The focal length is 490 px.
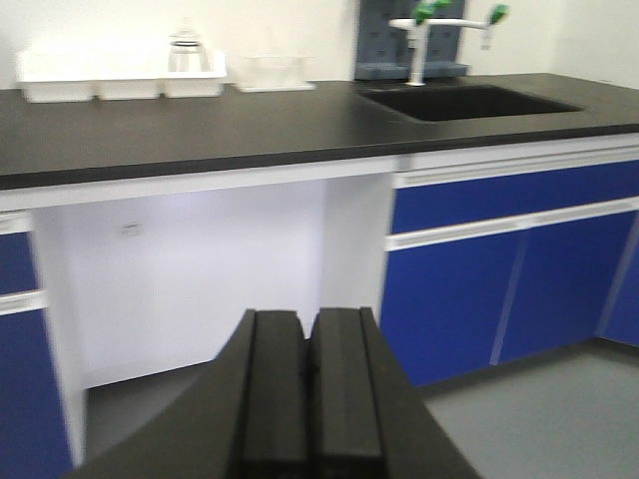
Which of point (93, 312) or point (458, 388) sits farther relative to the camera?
point (458, 388)

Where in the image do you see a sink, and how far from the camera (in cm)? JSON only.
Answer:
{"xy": [468, 103], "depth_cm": 159.6}

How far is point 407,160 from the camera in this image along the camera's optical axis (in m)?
0.989

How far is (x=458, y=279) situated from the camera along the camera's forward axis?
1180 mm

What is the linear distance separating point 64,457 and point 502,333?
3.519ft

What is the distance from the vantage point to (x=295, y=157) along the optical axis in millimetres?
884

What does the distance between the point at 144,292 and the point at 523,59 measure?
156.4 centimetres

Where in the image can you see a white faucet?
(419,45)

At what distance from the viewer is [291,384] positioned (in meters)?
0.091

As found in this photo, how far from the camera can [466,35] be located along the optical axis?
173.5 cm

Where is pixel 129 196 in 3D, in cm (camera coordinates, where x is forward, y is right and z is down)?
(81.8, -29.6, -3.5)

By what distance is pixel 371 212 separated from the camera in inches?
43.59

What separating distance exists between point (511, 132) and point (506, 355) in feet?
2.173

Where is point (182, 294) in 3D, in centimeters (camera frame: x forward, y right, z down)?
(133.8, -34.1, 20.9)

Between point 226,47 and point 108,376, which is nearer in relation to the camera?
point 108,376

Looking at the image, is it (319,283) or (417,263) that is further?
(319,283)

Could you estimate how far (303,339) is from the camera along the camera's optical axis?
0.105 metres

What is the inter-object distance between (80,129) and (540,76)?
1576 millimetres

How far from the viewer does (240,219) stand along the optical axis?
4.298 ft
